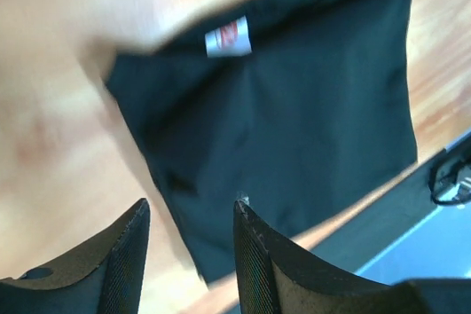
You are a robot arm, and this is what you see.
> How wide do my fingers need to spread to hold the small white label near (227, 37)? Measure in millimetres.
19mm
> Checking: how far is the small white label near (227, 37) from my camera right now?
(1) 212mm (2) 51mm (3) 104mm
1
